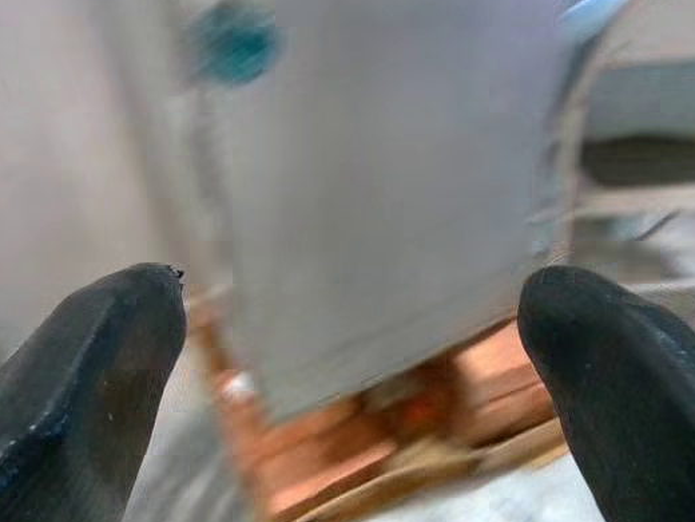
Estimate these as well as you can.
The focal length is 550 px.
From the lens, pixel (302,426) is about 33.8 inches away.
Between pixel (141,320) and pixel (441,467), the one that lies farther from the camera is pixel (441,467).
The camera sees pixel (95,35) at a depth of 33.0 inches.
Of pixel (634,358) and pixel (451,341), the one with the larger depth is pixel (451,341).
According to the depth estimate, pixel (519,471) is 35.1 inches from the camera.
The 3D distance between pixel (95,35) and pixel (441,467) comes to 34.2 inches.
